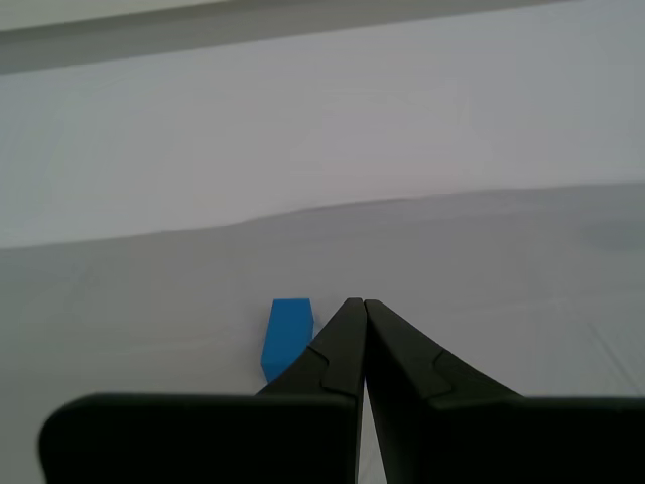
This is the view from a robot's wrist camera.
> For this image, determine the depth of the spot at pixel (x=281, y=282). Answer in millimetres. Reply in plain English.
The z-distance from the camera to the spot at pixel (x=281, y=282) is 483 mm.
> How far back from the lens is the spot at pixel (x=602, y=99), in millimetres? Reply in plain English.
The z-distance from the camera to the spot at pixel (x=602, y=99) is 491 mm.
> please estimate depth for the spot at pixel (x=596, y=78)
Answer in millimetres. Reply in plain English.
The camera's distance to the spot at pixel (x=596, y=78) comes out to 475 mm.
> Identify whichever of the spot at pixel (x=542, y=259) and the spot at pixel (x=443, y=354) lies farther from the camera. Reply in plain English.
Between the spot at pixel (x=542, y=259) and the spot at pixel (x=443, y=354), the object deeper in the scene is the spot at pixel (x=542, y=259).
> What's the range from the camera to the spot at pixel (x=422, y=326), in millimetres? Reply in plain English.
The estimated depth of the spot at pixel (x=422, y=326) from the camera is 409 mm.
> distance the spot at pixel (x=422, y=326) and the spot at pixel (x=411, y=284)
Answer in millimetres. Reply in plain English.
Between the spot at pixel (x=422, y=326) and the spot at pixel (x=411, y=284), the distance is 60 mm.
